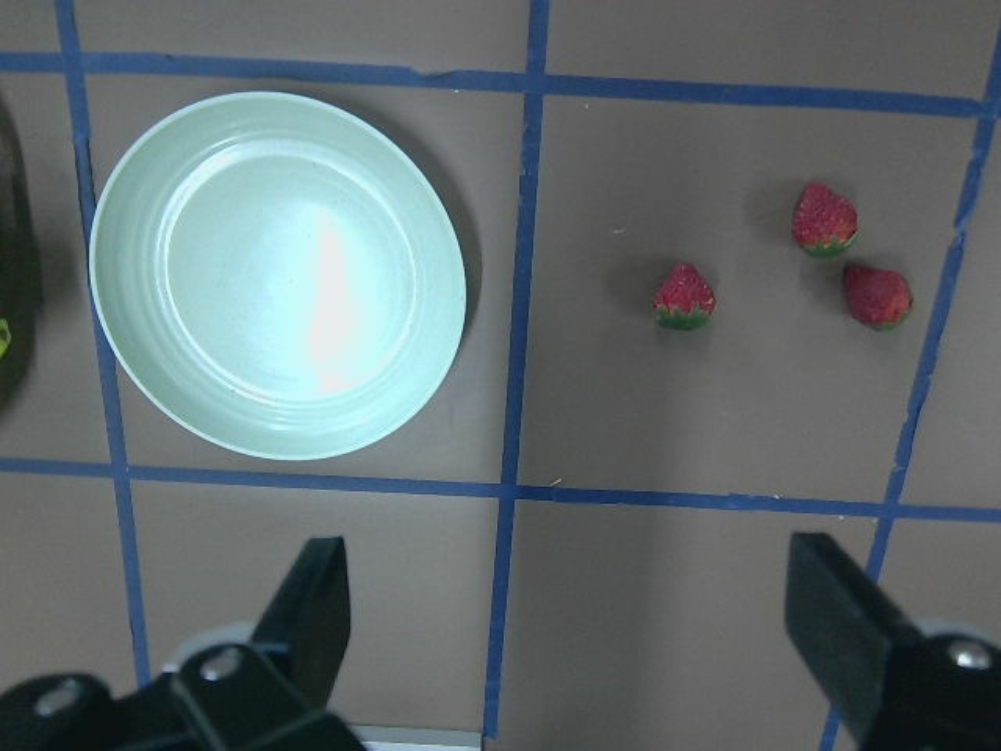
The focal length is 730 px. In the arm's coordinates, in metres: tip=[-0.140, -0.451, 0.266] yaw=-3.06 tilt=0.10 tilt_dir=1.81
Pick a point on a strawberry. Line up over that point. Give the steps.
Strawberry: at (825, 219)
Going straight down, the gripper lands at: (535, 299)
Gap right in the image: about 0.148 m
Gap up in the image: about 0.043 m
Image right, in the arm's axes = (cos(yaw), sin(yaw)) = (cos(-3.06), sin(-3.06)) = (-0.997, -0.082)
Image up, in the arm's axes = (-sin(yaw), cos(yaw)) = (0.082, -0.997)
Move = gap right * image right + gap up * image up = 0.148 * (-0.997, -0.082) + 0.043 * (0.082, -0.997) = (-0.144, -0.055) m
Goal = tip + move = (-0.140, -0.451) + (-0.144, -0.055) = (-0.284, -0.506) m
Length of the move = sqrt((-0.144)^2 + (-0.055)^2) = 0.154 m
Lined up already (within 0.02 m)? 0.154 >= 0.02, so no
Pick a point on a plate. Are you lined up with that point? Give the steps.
Plate: at (279, 280)
Going straight down, the gripper lands at: (535, 299)
Gap right in the image: about -0.142 m
Gap up in the image: about 0.015 m
Image right, in the arm's axes = (cos(yaw), sin(yaw)) = (cos(-3.06), sin(-3.06)) = (-0.997, -0.082)
Image up, in the arm's axes = (-sin(yaw), cos(yaw)) = (0.082, -0.997)
Move = gap right * image right + gap up * image up = -0.142 * (-0.997, -0.082) + 0.015 * (0.082, -0.997) = (0.143, -0.003) m
Goal = tip + move = (-0.140, -0.451) + (0.143, -0.003) = (0.003, -0.454) m
Length of the move = sqrt(0.143^2 + (-0.003)^2) = 0.143 m
Lined up (within 0.02 m)? 0.143 >= 0.02, so no
